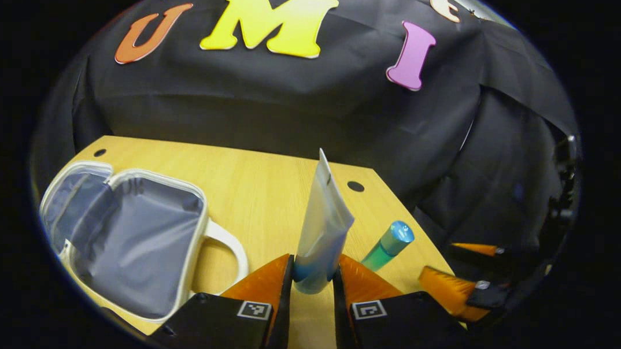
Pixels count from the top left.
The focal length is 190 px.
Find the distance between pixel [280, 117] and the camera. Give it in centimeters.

47.5

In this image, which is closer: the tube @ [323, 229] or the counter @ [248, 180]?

tube

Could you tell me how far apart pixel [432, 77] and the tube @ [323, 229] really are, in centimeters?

66.4

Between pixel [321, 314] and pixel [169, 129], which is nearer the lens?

pixel [321, 314]

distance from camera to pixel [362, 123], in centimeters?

51.9

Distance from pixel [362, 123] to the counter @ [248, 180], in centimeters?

37.2

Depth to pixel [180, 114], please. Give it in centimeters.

40.9

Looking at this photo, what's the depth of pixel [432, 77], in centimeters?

43.0

